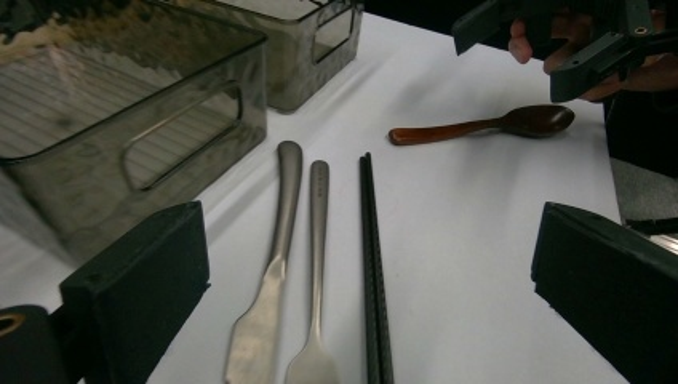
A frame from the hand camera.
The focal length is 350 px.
I'd like the distance from the camera to the point at [414, 176].
25.5 centimeters
Distance of the point at [299, 136] from the lens?
27.2 centimeters
Of the two, the point at [434, 93] and the point at [66, 200], which one is farther back?
The point at [434, 93]
Where along the depth axis is the point at [522, 181], counting from the camera?
26.6 centimeters
